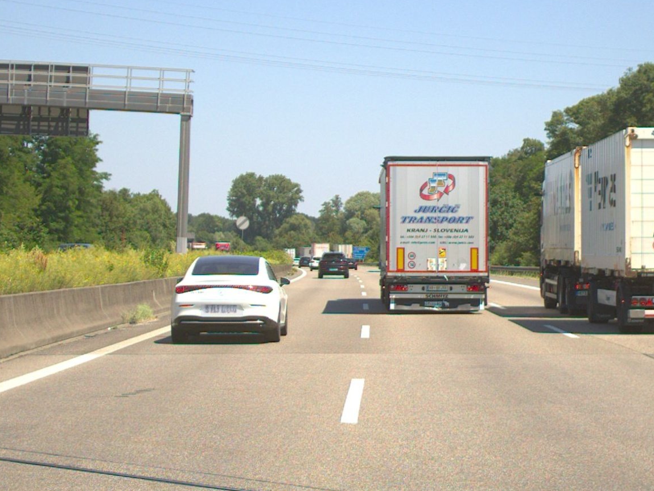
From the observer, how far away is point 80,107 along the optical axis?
7663 centimetres

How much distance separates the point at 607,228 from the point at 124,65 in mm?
37604

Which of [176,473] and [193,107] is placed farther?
[193,107]

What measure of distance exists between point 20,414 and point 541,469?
6.00m

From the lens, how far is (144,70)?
247 feet

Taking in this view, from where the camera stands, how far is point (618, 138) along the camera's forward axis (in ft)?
130

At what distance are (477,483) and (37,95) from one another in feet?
211

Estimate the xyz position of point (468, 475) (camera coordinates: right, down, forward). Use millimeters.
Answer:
(951, 1539, 13106)

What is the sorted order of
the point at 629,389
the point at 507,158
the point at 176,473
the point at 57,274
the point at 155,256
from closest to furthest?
the point at 176,473 → the point at 629,389 → the point at 57,274 → the point at 507,158 → the point at 155,256

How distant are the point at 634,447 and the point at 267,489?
384 cm

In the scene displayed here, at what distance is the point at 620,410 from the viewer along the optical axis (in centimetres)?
1835

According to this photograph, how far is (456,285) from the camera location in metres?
47.1

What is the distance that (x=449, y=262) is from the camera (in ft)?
153

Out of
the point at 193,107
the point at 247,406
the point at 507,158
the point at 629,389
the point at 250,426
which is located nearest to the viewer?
the point at 250,426

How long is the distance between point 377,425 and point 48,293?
54.4 feet

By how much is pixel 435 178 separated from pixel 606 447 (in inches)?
1266

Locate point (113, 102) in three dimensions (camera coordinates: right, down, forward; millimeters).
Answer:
(-8191, -5446, 75308)

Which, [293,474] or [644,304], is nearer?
[293,474]

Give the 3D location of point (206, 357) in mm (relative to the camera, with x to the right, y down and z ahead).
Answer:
(-1643, 1519, 26693)

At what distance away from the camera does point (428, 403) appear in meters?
18.8

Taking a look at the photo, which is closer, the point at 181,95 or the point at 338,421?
the point at 338,421

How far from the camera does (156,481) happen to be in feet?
41.6

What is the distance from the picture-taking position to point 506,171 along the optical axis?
46.9 metres
